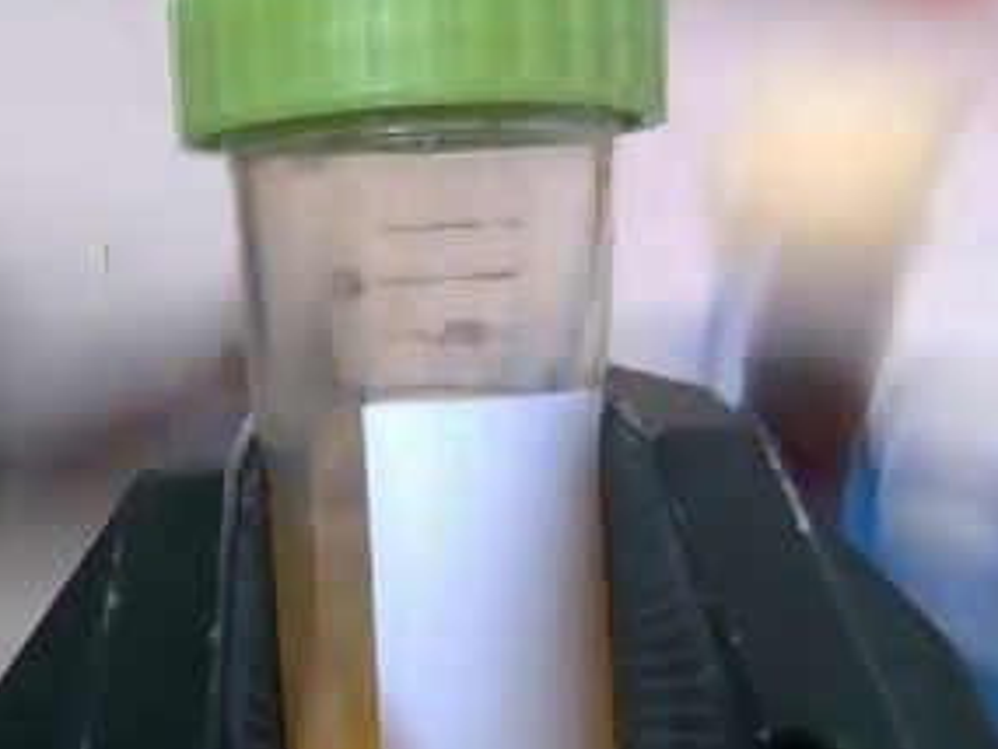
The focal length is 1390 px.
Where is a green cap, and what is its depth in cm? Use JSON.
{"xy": [414, 8], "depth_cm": 7.7}
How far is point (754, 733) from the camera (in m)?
0.065
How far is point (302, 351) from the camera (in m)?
0.088
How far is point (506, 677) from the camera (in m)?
0.088
